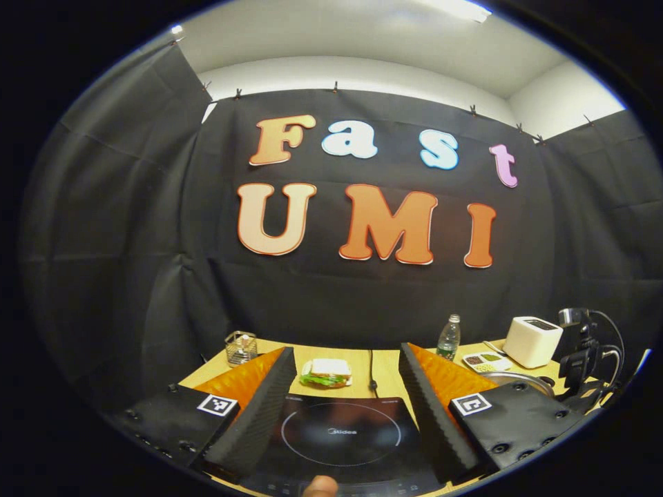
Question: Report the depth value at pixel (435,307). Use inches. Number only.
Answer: 31.8

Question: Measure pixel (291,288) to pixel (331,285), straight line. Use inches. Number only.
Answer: 6.3

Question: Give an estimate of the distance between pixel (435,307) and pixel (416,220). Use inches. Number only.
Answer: 16.3

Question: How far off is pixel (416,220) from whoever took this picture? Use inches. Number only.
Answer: 32.9

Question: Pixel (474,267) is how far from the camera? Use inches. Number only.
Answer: 31.7

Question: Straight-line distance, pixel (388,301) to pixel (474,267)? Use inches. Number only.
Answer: 16.4

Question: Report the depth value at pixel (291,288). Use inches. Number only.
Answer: 33.6

